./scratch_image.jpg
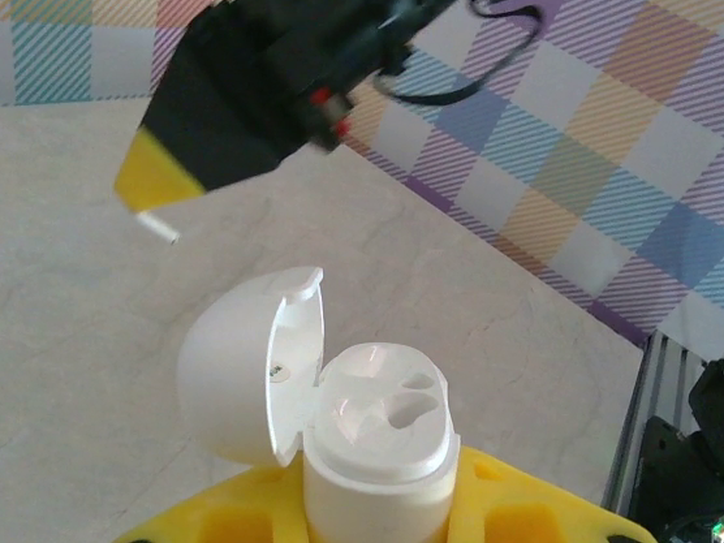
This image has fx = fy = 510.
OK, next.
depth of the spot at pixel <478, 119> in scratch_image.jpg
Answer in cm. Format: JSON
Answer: {"estimate_cm": 76.6}
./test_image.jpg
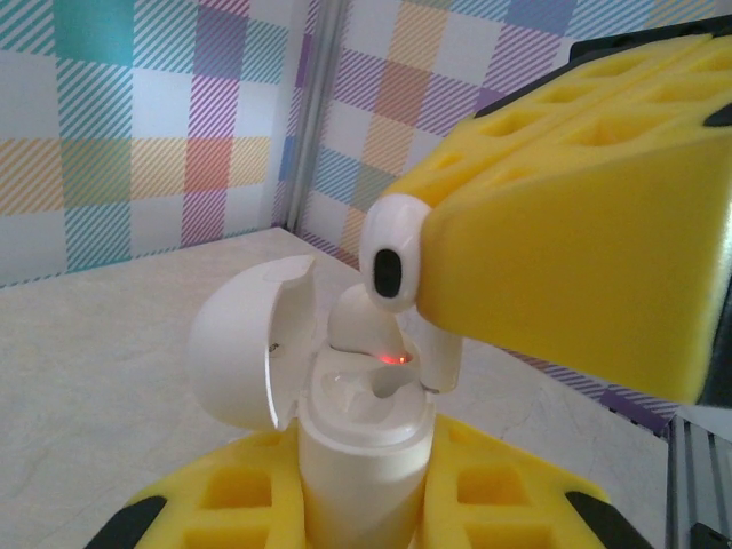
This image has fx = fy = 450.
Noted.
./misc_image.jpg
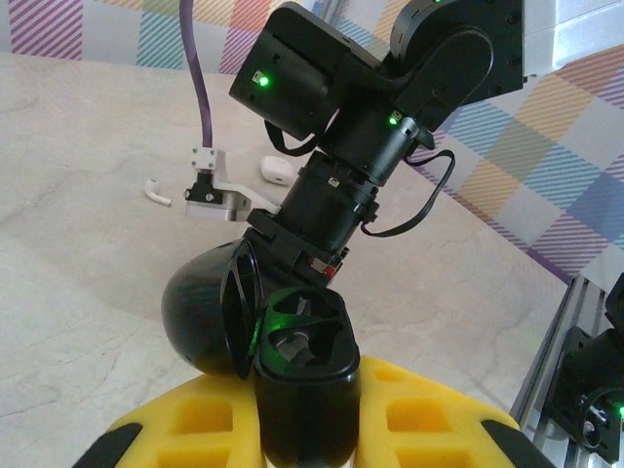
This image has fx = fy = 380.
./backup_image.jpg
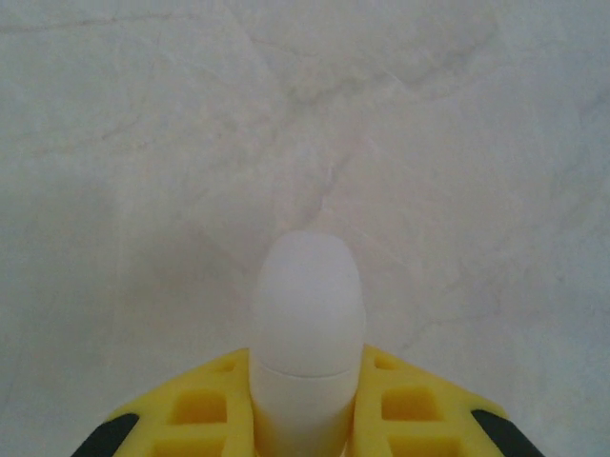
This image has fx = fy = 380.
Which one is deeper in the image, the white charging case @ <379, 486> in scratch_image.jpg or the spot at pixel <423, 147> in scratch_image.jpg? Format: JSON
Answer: {"estimate": "spot at pixel <423, 147> in scratch_image.jpg"}
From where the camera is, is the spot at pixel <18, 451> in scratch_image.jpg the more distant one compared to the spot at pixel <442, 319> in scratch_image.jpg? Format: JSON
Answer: {"estimate": false}
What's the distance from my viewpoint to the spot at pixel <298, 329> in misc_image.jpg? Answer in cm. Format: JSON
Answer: {"estimate_cm": 8.1}
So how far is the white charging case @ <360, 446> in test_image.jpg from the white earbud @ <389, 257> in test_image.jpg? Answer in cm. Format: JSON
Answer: {"estimate_cm": 3.0}
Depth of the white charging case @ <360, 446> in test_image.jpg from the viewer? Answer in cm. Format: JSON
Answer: {"estimate_cm": 6.7}
